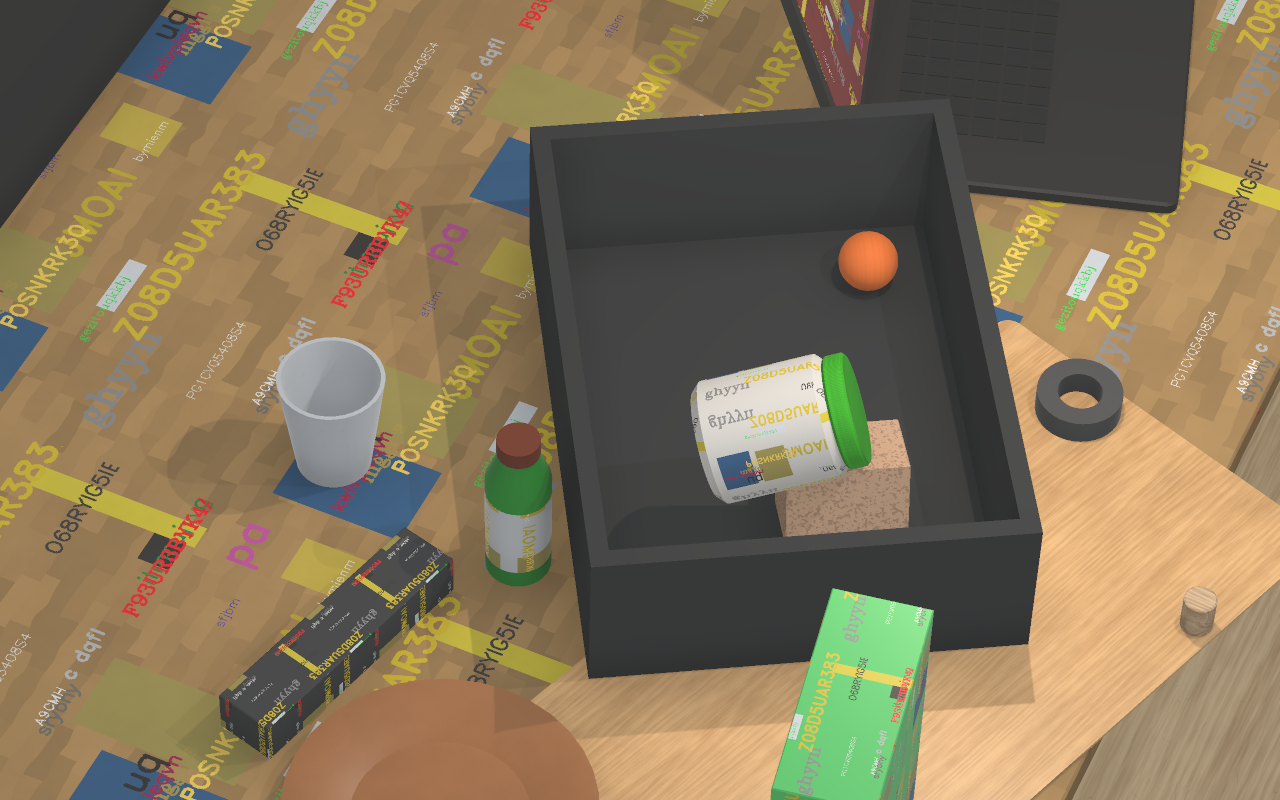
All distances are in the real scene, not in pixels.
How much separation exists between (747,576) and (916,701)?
21.5 cm

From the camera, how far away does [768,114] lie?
11.385 ft

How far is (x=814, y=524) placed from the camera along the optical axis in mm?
3338

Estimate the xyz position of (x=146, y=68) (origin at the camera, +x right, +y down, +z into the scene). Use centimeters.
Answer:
(-36.9, -24.8, 365.8)

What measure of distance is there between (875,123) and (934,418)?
21.6 cm

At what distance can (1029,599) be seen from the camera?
3280 millimetres

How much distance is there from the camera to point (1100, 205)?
3.583 metres

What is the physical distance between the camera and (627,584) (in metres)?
3.218

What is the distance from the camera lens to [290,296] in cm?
351.3

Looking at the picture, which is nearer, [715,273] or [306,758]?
[306,758]

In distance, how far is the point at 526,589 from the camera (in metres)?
3.343

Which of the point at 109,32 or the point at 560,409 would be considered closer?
the point at 560,409

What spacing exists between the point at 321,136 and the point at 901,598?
2.075 ft

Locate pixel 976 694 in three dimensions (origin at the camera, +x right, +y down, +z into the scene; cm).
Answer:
(22.6, 19.8, 328.9)

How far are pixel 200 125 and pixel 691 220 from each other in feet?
1.249

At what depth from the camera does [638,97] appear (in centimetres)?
364.9

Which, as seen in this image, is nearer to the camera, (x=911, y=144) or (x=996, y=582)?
(x=996, y=582)
